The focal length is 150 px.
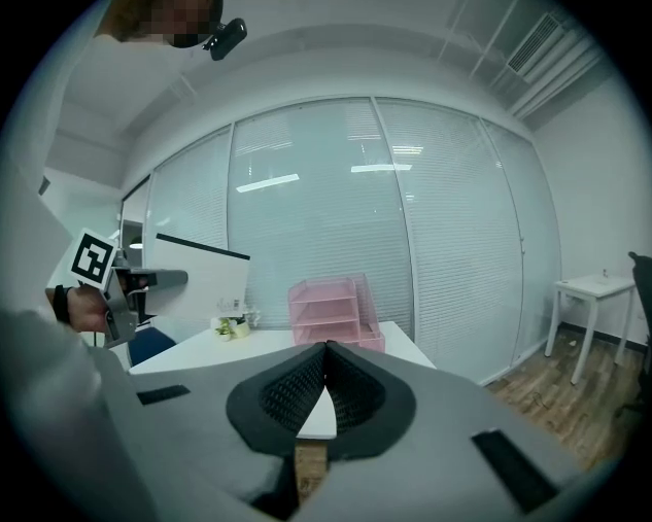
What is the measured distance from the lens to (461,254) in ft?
2.53

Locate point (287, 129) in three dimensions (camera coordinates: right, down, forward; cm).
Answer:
(-27.1, -92.7, 88.4)

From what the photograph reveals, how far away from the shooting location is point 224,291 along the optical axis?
0.933 feet

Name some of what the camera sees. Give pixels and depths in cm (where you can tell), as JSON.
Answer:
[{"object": "notebook", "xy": [200, 276], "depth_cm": 24.1}, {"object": "organizer", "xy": [329, 306]}]

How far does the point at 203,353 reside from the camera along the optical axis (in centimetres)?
54.1

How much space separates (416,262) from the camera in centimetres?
79.3

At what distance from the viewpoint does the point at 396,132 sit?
0.82 m

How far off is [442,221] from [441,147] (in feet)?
1.91

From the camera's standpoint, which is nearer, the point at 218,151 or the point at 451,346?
the point at 451,346

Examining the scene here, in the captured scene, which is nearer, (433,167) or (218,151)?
(433,167)

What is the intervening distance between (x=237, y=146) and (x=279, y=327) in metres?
1.30

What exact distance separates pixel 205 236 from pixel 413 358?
1314mm

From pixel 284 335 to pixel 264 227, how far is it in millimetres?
621

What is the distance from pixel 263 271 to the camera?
866 mm

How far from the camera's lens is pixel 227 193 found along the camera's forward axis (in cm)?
89.1

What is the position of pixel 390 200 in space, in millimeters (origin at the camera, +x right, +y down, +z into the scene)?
(371, -349, 818)

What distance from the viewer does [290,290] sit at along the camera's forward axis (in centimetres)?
54.2
